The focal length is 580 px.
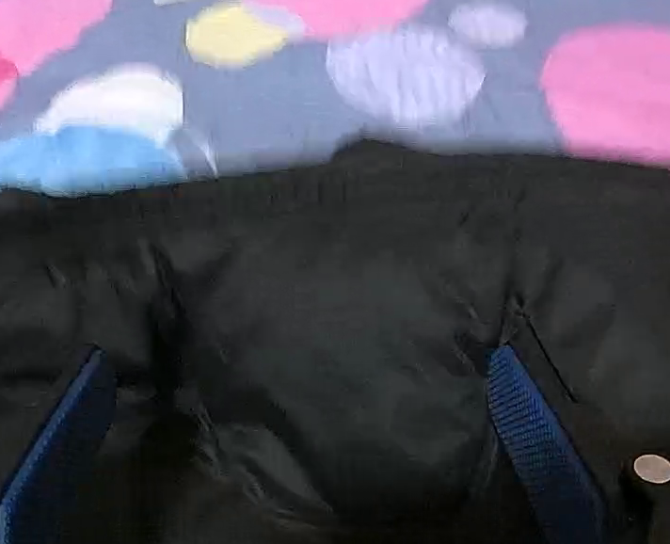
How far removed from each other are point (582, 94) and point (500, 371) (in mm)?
202

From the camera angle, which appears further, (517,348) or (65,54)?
(65,54)

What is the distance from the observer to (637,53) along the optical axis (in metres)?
0.280

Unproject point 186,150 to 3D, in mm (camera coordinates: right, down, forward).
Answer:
(-65, -53, 246)

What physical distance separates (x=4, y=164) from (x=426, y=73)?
0.706 feet

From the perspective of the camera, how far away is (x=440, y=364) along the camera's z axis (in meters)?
0.126

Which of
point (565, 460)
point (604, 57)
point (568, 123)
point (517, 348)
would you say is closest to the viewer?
point (565, 460)

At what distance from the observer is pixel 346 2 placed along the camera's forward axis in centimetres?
32.4

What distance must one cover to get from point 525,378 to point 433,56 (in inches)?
8.85

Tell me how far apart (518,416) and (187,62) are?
0.855 ft

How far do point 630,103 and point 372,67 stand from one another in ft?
0.439

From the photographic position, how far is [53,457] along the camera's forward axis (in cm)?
8.1

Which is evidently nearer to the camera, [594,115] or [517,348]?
[517,348]

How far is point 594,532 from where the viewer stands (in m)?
0.067

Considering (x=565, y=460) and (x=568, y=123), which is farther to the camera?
(x=568, y=123)

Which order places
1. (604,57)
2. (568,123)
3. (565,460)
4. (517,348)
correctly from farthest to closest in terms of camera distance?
(604,57)
(568,123)
(517,348)
(565,460)

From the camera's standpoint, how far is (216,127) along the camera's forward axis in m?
0.255

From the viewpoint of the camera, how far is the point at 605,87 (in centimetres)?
26.3

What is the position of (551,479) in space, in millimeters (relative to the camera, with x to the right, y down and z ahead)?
(35, 34, 85)

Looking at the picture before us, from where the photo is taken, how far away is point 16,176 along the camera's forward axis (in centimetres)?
24.0

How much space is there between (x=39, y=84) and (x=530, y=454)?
12.37 inches

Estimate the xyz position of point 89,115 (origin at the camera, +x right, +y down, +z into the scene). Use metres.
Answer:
(-0.124, -0.077, 0.267)

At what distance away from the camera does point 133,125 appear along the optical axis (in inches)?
10.21
